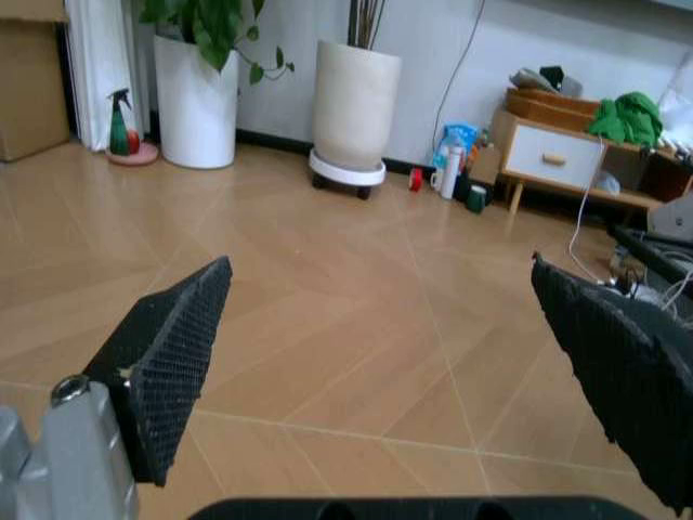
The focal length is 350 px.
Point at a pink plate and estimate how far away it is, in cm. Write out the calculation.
Position in the image: (147, 152)
Endpoints: (111, 160), (157, 150)
Size in pixels = √((157 - 111)² + (160 - 150)²) = 47 px
Physical size ≈ 20.3 cm
Depth = focal length × physical size / size in pixels = 350 × 20.3 / 47 = 151.2 cm
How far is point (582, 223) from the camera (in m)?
2.013
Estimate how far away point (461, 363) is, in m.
0.933
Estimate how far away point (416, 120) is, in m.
2.076
